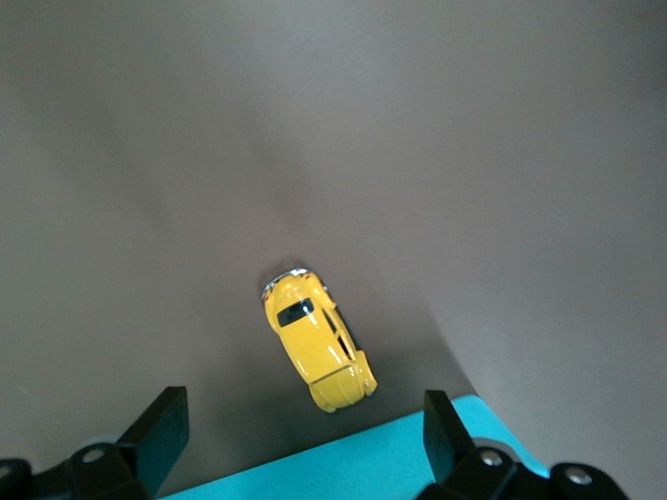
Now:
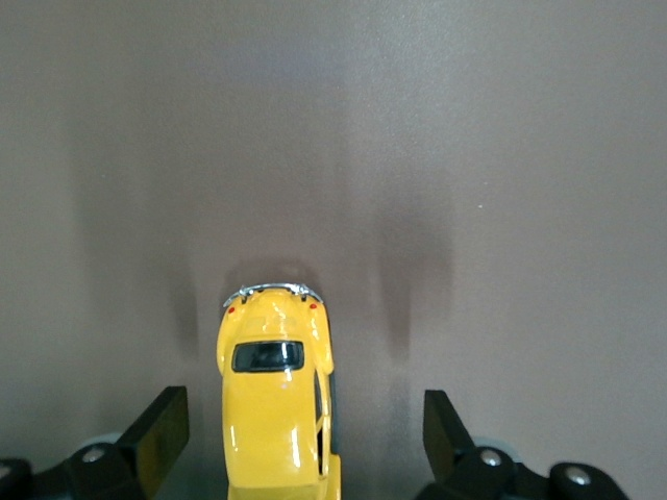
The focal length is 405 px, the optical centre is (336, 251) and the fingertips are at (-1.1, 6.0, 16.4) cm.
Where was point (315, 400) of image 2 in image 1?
[329, 323]
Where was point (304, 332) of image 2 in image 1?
[309, 292]
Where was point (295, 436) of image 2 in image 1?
[328, 345]
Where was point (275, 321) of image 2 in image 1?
[292, 293]
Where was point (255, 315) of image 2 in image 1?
[280, 295]
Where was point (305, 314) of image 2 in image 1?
[305, 283]
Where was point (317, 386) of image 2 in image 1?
[327, 316]
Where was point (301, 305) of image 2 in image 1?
[301, 279]
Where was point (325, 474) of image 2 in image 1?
[354, 359]
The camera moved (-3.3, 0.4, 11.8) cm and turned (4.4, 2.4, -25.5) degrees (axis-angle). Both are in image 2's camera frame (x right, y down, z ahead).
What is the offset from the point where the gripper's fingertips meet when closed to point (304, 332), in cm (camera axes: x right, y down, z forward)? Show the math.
Same point in image 1: (309, 292)
Lens distortion: small
Corrected for the turn = (309, 292) rotated by (-4.4, -2.4, 25.5) degrees = (270, 303)
Parallax in x = 270 − 304 = -34 px
Pixels from centre = 270 − 336 = -66 px
Depth = (focal length × move right − pixels from centre × move ahead) ÷ parallax = (405 × (-3.3) − (-66) × 11.8) ÷ (-34) = (-1336.5 − (-778.8)) ÷ (-34) = -557.7 ÷ (-34) = 16.4 cm
Right of the camera = (x − centre x) × depth ÷ focal length = (304 − 336) × 16.4 ÷ 405 = -1.3 cm
Down from the camera = (y − centre y) × depth ÷ focal length = (332 − 251) × 16.4 ÷ 405 = 3.3 cm
Offset = (right, down, depth) − fingertips = (-1.3, 3.3, 16.4) − (-1.1, 6.0, 16.4) = (-0.2, -2.7, 0.0) cm
Between the fingers? no
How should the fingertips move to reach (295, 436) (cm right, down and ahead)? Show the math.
Same point in image 1: (328, 345)
Lens distortion: small
Corrected for the turn = (328, 345) rotated by (-4.4, -2.4, 25.5) degrees = (264, 361)
Parallax in y = 361 − 436 = -75 px
Pixels from centre = 361 − 251 = 110 px
Depth = (focal length × move down − pixels from centre × move ahead) ÷ parallax = (405 × 0.4 − 110 × 11.8) ÷ (-75) = (162 − 1298) ÷ (-75) = -1136 ÷ (-75) = 15.1 cm
Right of the camera = (x − centre x) × depth ÷ focal length = (295 − 336) × 15.1 ÷ 405 = -1.5 cm
Down from the camera = (y − centre y) × depth ÷ focal length = (436 − 251) × 15.1 ÷ 405 = 6.9 cm
Offset = (right, down, depth) − fingertips = (-1.5, 6.9, 15.1) − (-1.1, 6.0, 16.4) = (-0.4, 0.9, -1.3) cm
Between the fingers? yes
